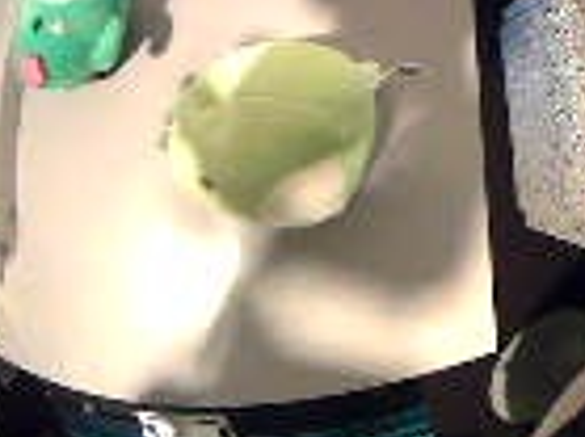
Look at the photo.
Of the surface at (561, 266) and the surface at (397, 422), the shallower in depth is the surface at (397, 422).
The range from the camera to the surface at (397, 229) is 27.7 cm.
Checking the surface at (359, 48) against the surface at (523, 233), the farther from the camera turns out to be the surface at (523, 233).
